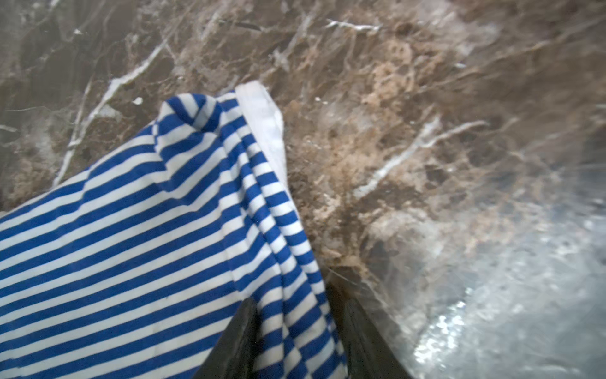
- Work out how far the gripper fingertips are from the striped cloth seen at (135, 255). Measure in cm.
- The striped cloth seen at (135, 255) lies roughly 8.8 cm from the fingertips.
